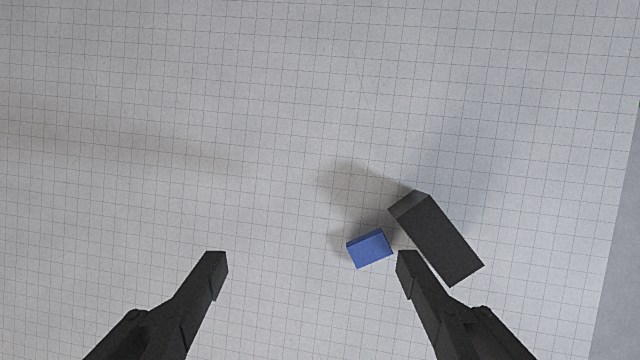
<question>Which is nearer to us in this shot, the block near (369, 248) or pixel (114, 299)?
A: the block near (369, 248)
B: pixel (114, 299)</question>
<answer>A</answer>
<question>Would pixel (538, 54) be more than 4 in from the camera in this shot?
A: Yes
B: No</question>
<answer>A</answer>
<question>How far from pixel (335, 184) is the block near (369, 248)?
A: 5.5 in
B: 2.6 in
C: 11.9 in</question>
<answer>B</answer>
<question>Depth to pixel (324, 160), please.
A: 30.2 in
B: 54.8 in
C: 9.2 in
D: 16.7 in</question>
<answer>C</answer>
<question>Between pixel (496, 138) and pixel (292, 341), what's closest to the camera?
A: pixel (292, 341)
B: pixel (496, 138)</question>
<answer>B</answer>
